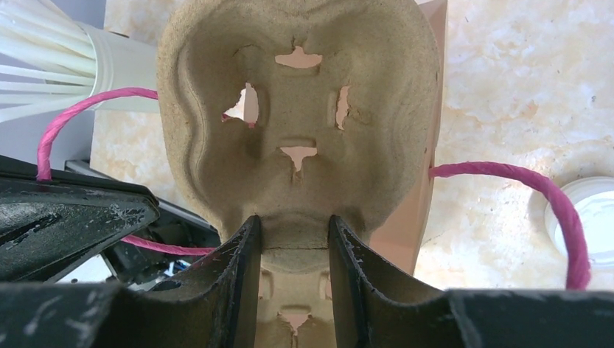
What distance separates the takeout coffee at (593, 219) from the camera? 320mm.
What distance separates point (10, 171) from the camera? 118mm.
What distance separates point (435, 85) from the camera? 118mm.
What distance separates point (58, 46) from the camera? 360mm.
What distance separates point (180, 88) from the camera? 118mm.
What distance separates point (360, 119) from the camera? 144mm.
